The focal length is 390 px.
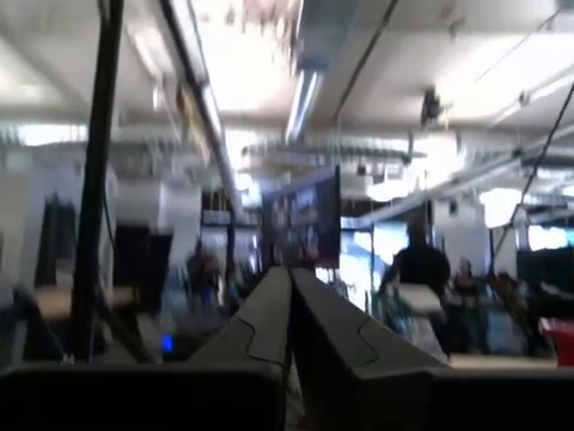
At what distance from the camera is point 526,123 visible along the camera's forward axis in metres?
4.092

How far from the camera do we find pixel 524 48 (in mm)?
3079

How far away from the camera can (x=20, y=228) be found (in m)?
3.434

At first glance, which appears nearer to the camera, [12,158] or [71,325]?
[71,325]

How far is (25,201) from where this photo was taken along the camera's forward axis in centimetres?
350.2

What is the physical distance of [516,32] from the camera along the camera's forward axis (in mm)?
2935

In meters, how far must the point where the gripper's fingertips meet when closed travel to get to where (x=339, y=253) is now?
1.185

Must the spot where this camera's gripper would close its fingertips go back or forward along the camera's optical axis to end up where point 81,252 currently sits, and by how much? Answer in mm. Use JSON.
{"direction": "forward", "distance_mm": 601}

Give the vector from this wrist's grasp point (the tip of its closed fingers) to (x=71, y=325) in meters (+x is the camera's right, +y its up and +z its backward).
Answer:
(-0.407, -0.187, -0.585)

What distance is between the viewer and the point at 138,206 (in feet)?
15.314

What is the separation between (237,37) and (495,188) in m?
3.954

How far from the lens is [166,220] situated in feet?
15.421

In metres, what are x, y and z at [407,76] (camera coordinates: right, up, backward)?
(1.012, 1.187, -3.419)

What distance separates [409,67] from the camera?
3312mm

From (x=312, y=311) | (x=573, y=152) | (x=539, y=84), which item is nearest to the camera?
(x=312, y=311)

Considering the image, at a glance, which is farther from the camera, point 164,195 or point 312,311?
point 164,195

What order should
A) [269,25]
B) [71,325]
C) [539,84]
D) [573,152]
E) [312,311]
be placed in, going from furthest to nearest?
1. [573,152]
2. [539,84]
3. [269,25]
4. [71,325]
5. [312,311]

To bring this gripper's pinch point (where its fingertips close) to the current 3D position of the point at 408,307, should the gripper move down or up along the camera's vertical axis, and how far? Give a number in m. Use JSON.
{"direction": "down", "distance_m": 0.149}

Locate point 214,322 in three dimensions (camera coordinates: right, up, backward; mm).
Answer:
(-229, -335, -1203)

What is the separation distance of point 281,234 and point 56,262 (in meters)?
1.890

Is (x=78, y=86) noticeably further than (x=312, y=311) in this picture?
Yes

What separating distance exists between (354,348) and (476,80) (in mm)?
3940

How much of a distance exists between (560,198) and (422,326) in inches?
203.99

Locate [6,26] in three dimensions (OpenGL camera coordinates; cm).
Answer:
(-199.6, 134.3, -258.3)

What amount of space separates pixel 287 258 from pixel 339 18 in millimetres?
1651

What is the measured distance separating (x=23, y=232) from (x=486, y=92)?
4.431 meters

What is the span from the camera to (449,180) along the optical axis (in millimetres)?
5109
